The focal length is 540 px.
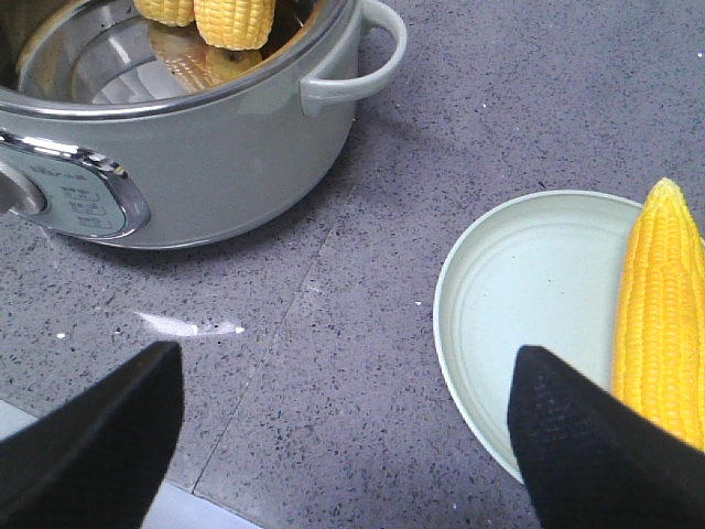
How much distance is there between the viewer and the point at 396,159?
40.5cm

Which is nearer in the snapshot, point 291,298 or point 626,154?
point 291,298

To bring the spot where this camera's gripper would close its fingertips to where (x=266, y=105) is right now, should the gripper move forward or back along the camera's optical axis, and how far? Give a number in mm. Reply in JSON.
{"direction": "forward", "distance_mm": 141}

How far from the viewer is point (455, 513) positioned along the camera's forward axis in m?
0.291

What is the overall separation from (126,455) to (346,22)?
0.249m

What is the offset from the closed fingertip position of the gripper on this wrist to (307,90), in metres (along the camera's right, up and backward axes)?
(-0.023, 0.107, -0.149)

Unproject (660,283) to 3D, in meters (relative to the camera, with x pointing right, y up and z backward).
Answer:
(0.169, -0.021, -0.306)

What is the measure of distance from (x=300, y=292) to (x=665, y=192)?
0.235 metres

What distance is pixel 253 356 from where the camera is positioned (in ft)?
1.070

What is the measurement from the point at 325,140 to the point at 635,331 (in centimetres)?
20.3

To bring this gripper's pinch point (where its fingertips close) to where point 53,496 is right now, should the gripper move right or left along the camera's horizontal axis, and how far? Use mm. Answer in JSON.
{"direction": "left", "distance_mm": 36}

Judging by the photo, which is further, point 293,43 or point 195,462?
point 195,462

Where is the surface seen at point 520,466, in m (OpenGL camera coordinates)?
(0.033, -0.044, -0.109)

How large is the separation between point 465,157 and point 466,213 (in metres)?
0.051

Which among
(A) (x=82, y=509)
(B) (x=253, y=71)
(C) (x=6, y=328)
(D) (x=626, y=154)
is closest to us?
(A) (x=82, y=509)

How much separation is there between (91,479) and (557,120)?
0.429 metres

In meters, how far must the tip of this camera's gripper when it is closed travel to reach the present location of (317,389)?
0.207

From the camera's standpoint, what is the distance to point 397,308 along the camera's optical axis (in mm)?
346

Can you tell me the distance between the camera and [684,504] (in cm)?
6.5

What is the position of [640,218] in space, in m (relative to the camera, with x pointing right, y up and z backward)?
(0.176, 0.017, -0.341)

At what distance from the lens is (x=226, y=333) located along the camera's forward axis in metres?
0.332

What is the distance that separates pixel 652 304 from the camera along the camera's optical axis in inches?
11.87

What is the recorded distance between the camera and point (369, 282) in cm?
35.4

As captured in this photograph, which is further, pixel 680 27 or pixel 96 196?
pixel 680 27

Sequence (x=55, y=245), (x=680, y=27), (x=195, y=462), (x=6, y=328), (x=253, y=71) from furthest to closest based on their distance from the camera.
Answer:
(x=680, y=27) → (x=55, y=245) → (x=6, y=328) → (x=195, y=462) → (x=253, y=71)

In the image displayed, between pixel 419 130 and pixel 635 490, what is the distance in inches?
14.53

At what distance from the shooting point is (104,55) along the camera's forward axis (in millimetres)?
364
